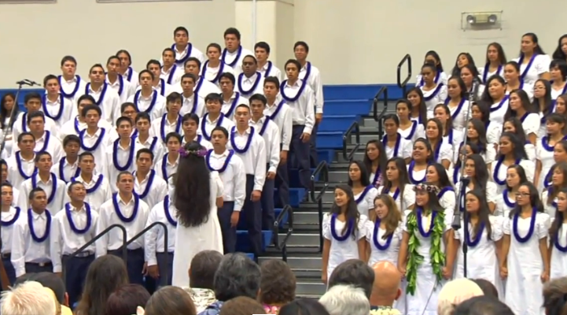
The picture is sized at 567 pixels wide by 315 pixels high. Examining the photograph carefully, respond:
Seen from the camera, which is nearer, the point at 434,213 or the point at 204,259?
the point at 204,259

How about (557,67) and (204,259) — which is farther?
(557,67)

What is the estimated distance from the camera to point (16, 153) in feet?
38.6

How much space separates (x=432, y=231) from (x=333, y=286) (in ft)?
15.2

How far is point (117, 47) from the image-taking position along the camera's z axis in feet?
56.4

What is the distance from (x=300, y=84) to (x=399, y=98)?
9.14 feet

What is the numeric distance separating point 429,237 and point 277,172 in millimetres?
2637

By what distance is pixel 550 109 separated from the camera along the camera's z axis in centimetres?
1184

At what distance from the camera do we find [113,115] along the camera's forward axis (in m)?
13.1

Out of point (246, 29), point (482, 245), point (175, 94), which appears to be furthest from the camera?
point (246, 29)

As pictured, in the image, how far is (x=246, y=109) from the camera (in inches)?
456

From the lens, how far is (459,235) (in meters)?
10.0

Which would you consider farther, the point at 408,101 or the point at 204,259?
the point at 408,101

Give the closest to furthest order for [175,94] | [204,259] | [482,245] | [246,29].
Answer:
[204,259] → [482,245] → [175,94] → [246,29]

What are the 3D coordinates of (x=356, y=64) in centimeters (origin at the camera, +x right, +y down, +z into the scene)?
(120, -152, 1681)

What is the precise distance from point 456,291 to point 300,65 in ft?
28.7

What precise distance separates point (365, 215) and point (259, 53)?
11.9ft

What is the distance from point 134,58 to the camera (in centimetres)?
1714

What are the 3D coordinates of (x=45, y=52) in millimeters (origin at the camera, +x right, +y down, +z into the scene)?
(-4052, -1785, 17484)

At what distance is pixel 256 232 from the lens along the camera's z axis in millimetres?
11391

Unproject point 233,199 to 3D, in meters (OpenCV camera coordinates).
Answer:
(-0.55, 0.46, 11.15)

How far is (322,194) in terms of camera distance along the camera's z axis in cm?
1140

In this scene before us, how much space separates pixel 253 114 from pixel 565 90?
3733mm
